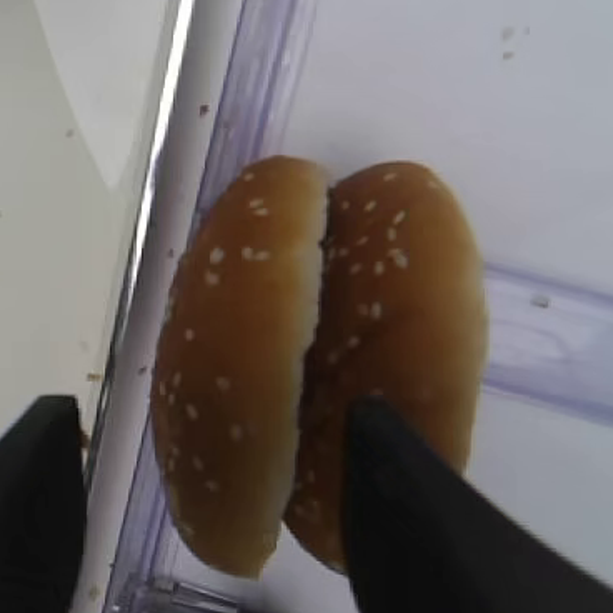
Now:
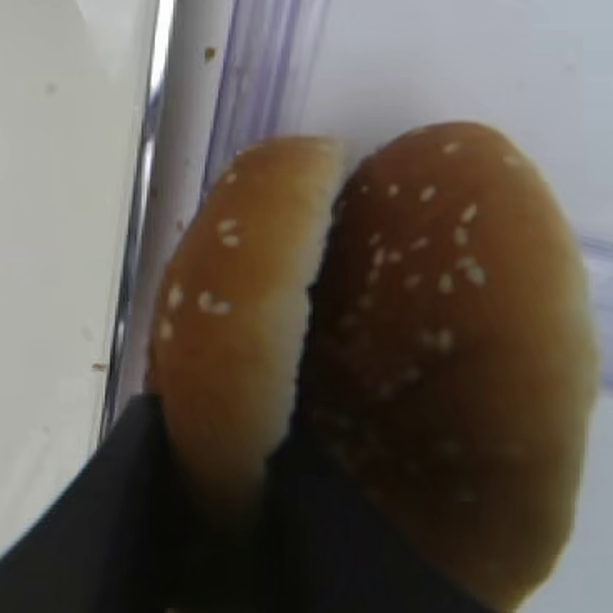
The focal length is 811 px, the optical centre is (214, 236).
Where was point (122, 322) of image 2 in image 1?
[115, 338]
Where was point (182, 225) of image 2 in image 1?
[173, 253]
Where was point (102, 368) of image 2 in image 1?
[97, 378]
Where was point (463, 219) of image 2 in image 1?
[394, 221]
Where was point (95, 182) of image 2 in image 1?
[100, 213]
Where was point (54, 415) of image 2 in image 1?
hidden
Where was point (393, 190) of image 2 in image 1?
[346, 205]
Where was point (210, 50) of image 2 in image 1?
[204, 107]
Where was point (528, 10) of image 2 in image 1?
[457, 84]
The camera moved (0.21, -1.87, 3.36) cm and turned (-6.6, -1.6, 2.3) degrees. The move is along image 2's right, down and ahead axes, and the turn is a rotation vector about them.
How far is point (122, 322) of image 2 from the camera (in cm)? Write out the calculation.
In image 1: (115, 338)
Lens distortion: small
With the camera's turn undone = (115, 338) rotated by (6.6, 1.6, -2.3) degrees = (141, 247)
Parallax in y = 247 - 322 = -75 px
Pixels from centre = 247 - 236 = 11 px
Depth = (focal length * move down - pixels from centre * move ahead) / parallax = (811 * (-1.87) - 11 * 3.36) / (-75) = (-1516.57 - 36.96) / (-75) = -1553.53 / (-75) = 20.7 cm
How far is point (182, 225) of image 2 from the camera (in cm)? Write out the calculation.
In image 1: (173, 253)
Lens distortion: small
With the camera's turn undone = (173, 253) rotated by (6.6, 1.6, -2.3) degrees = (194, 161)
Parallax in y = 161 - 225 = -64 px
Pixels from centre = 161 - 236 = -75 px
Depth = (focal length * move down - pixels from centre * move ahead) / parallax = (811 * (-1.87) - (-75) * 3.36) / (-64) = (-1516.57 - (-252)) / (-64) = -1264.57 / (-64) = 19.8 cm
